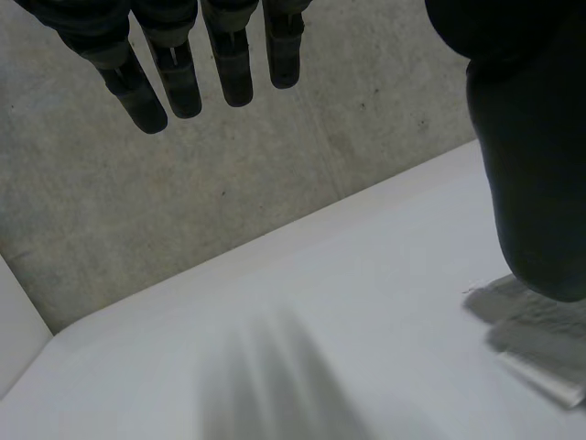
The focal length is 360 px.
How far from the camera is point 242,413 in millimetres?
252

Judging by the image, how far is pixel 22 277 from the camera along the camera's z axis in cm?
57.5

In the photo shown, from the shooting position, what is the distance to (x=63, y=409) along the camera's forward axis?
35.5 cm

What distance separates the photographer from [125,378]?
0.36 metres

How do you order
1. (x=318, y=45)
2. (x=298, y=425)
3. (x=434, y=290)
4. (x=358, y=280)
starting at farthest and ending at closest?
(x=318, y=45), (x=358, y=280), (x=434, y=290), (x=298, y=425)

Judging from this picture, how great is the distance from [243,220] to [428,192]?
321mm

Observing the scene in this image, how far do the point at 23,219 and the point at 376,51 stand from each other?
0.67 meters

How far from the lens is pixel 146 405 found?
30.6 cm

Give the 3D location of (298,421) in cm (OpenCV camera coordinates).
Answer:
(0.3, 12.6, 22.7)

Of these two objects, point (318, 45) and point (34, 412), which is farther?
point (318, 45)

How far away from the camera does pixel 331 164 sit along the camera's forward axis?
685 mm

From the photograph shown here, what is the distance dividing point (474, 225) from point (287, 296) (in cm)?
22.0

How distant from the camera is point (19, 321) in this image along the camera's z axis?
527 mm

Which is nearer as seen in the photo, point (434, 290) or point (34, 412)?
point (434, 290)

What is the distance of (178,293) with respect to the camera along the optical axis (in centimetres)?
53.5

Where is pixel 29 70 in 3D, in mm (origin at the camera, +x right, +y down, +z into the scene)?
(-397, -230, 535)

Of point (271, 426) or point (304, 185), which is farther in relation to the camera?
point (304, 185)

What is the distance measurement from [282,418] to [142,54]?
572mm

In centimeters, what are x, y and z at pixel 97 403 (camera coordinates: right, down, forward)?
(-18.7, 17.3, 34.0)

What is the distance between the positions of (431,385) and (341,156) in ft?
1.72

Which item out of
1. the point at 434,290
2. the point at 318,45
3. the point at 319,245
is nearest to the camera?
the point at 434,290

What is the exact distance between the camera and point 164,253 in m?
0.63

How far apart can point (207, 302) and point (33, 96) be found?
16.38 inches
